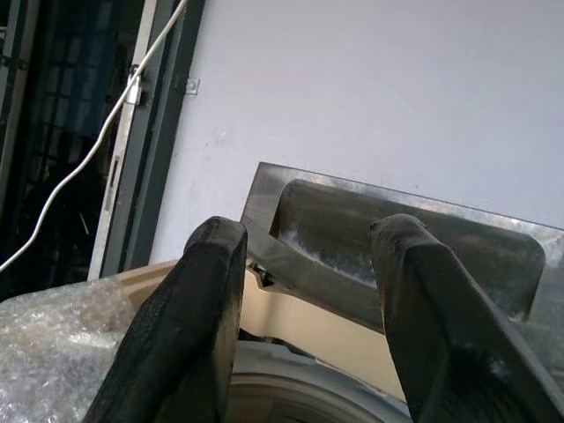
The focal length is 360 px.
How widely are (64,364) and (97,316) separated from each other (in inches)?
1.98

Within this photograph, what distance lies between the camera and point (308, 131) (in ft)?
2.280

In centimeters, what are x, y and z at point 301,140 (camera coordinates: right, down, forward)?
(4.3, -12.6, 70.3)

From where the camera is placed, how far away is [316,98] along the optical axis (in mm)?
687

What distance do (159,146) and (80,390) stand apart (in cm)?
68.3

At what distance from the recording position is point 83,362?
8.92 inches

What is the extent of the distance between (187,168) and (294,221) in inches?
17.30

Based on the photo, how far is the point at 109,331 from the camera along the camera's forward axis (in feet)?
0.851

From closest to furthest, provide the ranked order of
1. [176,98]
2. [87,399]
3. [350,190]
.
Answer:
[87,399], [350,190], [176,98]

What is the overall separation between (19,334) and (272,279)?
0.315m

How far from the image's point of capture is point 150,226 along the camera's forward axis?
2.925 ft

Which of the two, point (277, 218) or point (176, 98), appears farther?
point (176, 98)

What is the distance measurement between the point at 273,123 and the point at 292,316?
1.330ft

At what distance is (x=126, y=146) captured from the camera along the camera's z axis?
0.859m

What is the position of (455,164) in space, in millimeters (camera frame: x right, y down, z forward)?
(276, -64, 564)

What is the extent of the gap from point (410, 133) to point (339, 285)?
29.7cm

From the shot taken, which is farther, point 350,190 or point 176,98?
point 176,98

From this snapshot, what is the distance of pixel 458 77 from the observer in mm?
564

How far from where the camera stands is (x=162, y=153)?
838 mm

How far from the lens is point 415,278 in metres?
0.069

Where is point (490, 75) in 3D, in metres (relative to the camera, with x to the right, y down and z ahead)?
(0.319, -0.196, 0.542)

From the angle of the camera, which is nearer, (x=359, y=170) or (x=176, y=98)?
(x=359, y=170)

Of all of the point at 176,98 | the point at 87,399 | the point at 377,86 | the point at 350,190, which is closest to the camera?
the point at 87,399
